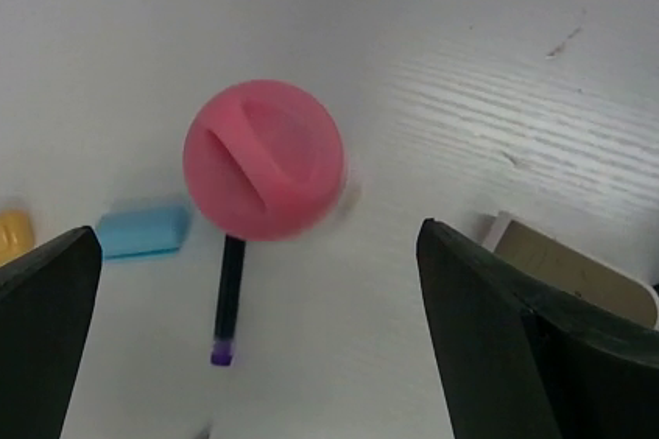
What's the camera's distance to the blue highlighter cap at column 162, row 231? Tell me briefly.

Maybe 10.4 in.

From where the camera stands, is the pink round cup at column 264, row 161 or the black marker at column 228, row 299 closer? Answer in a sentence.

The pink round cup sits closer.

